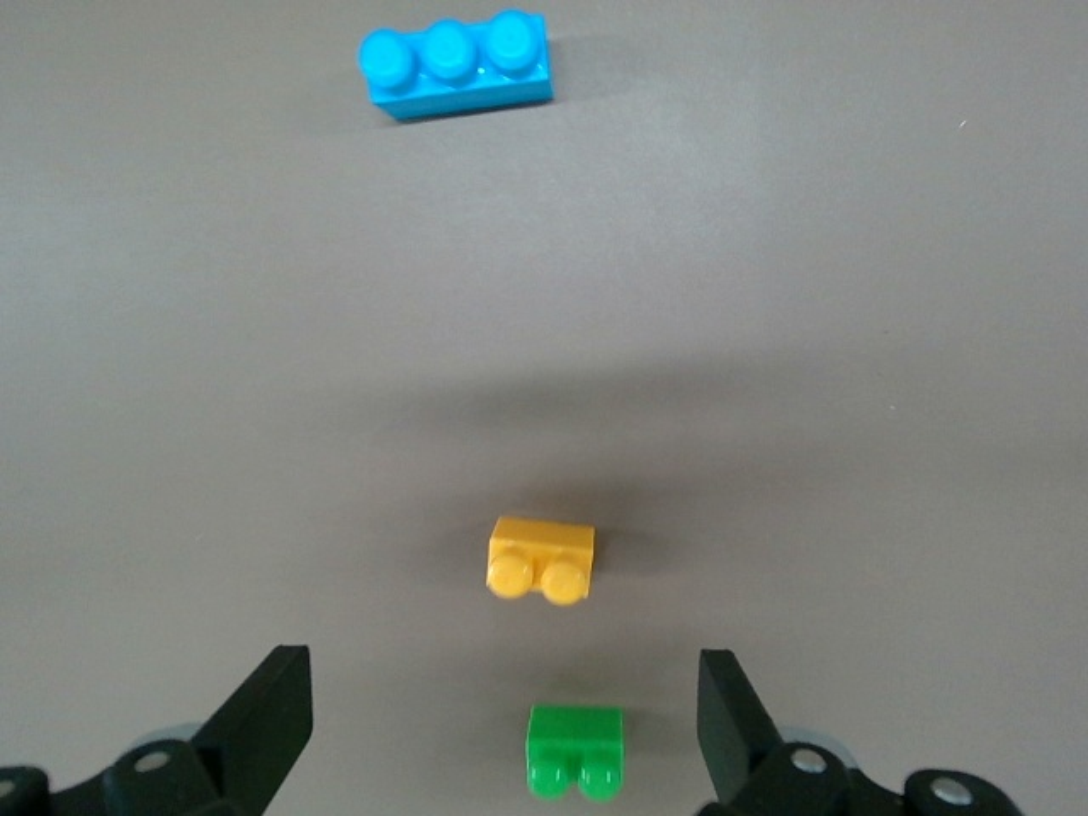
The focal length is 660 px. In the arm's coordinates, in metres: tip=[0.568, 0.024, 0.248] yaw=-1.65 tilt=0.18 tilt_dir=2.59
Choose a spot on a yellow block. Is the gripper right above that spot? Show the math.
Yellow block: at (541, 558)
Where the gripper would land: (565, 415)
Error right in the picture ≈ -0.014 m
Error up in the picture ≈ -0.078 m
Picture right, in the arm's axes = (cos(yaw), sin(yaw)) = (cos(-1.65), sin(-1.65)) = (-0.079, -0.997)
Picture up, in the arm's axes = (-sin(yaw), cos(yaw)) = (0.997, -0.079)
Move = error right × picture right + error up × picture up = -0.014 × (-0.079, -0.997) + (-0.078) × (0.997, -0.079) = (-0.077, 0.020) m
Target = tip + move = (0.568, 0.024) + (-0.077, 0.020) = (0.491, 0.044) m
Length of the move = √((-0.077)² + 0.020²) = 0.080 m
Lined up (within 0.02 m)? 0.080 ≥ 0.02, so no
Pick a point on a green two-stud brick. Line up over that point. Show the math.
Green two-stud brick: at (577, 752)
Where the gripper would land: (565, 415)
Error right in the picture ≈ 0.007 m
Error up in the picture ≈ -0.212 m
Picture right, in the arm's axes = (cos(yaw), sin(yaw)) = (cos(-1.65), sin(-1.65)) = (-0.079, -0.997)
Picture up, in the arm's axes = (-sin(yaw), cos(yaw)) = (0.997, -0.079)
Move = error right × picture right + error up × picture up = 0.007 × (-0.079, -0.997) + (-0.212) × (0.997, -0.079) = (-0.212, 0.010) m
Target = tip + move = (0.568, 0.024) + (-0.212, 0.010) = (0.356, 0.034) m
Length of the move = √((-0.212)² + 0.010²) = 0.212 m
Lined up before moving (within 0.02 m)? 0.212 ≥ 0.02, so no
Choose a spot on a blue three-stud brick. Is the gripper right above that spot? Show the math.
Blue three-stud brick: at (456, 65)
Where the gripper would land: (565, 415)
Error right in the picture ≈ -0.049 m
Error up in the picture ≈ 0.192 m
Picture right, in the arm's axes = (cos(yaw), sin(yaw)) = (cos(-1.65), sin(-1.65)) = (-0.079, -0.997)
Picture up, in the arm's axes = (-sin(yaw), cos(yaw)) = (0.997, -0.079)
Move = error right × picture right + error up × picture up = -0.049 × (-0.079, -0.997) + 0.192 × (0.997, -0.079) = (0.195, 0.034) m
Target = tip + move = (0.568, 0.024) + (0.195, 0.034) = (0.763, 0.058) m
Length of the move = √(0.195² + 0.034²) = 0.198 m
Lined up (within 0.02 m)? 0.198 ≥ 0.02, so no
